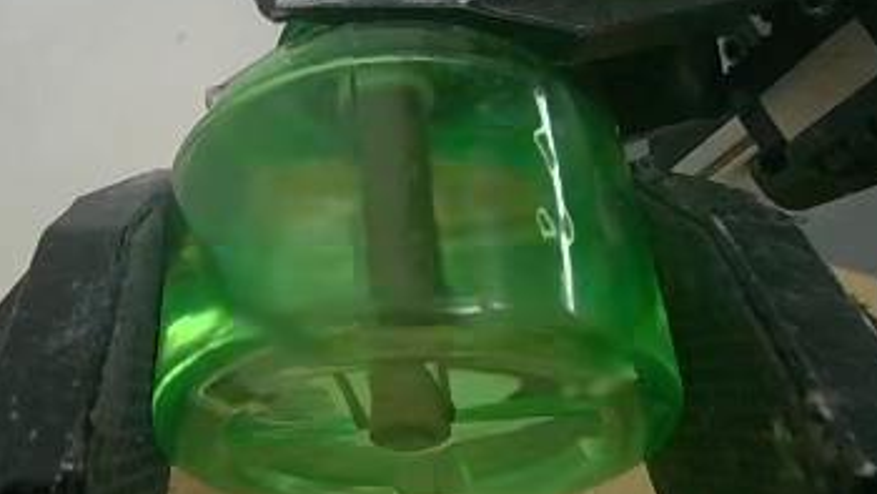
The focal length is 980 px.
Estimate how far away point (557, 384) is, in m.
0.073
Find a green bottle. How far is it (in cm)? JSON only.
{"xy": [417, 312], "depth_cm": 6.9}
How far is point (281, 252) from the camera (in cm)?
7.5
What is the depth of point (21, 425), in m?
0.062
